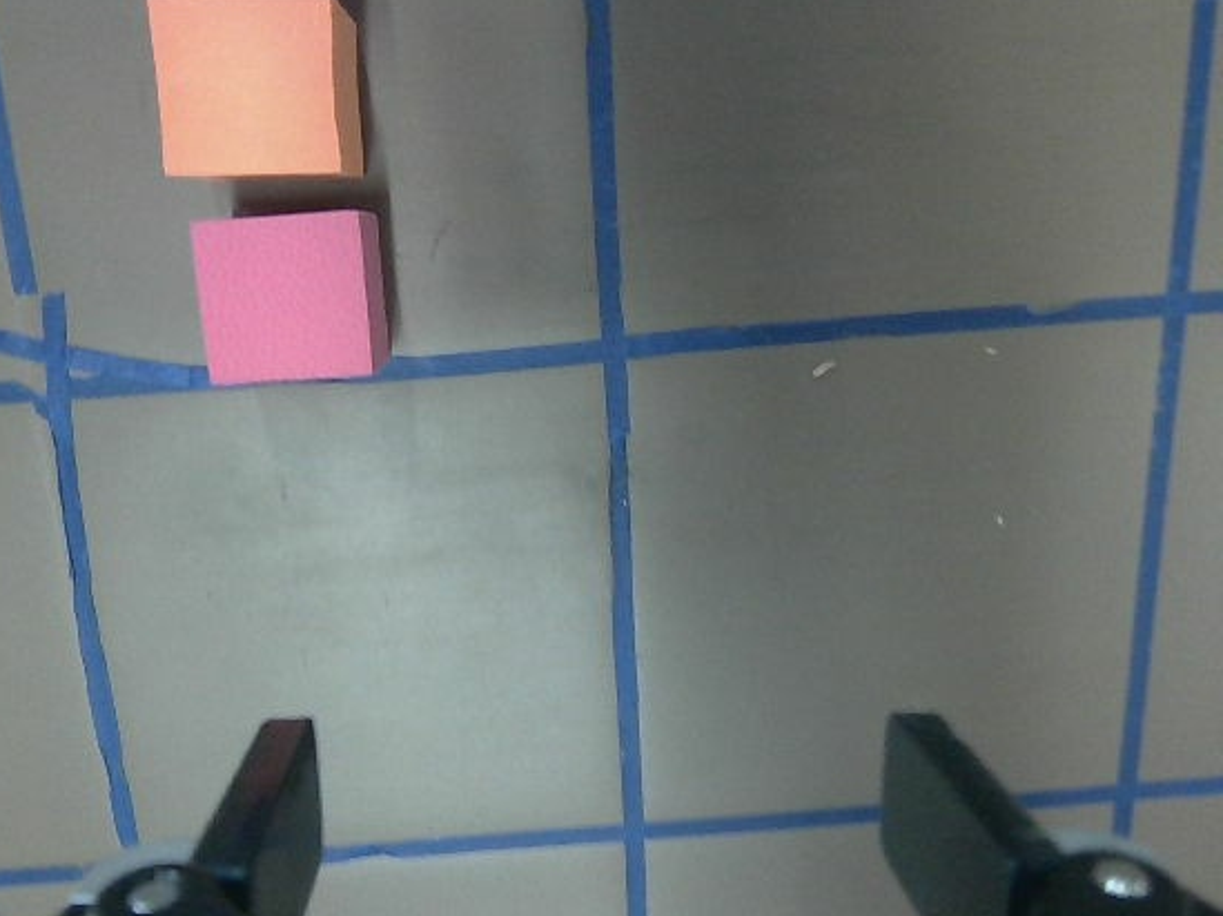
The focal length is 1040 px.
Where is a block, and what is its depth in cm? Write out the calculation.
Pixel: (255, 65)
Edge pixels: (157, 82), (357, 82)
Span in pixels = 357 - 157 = 200 px
Actual span: about 7.1 cm
Distance from the camera = focal length * actual span / span in pixels = 1040 * 7.1 / 200 = 36.9 cm
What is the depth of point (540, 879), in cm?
50.3
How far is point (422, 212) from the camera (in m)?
0.423
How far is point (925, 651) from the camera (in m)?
0.475
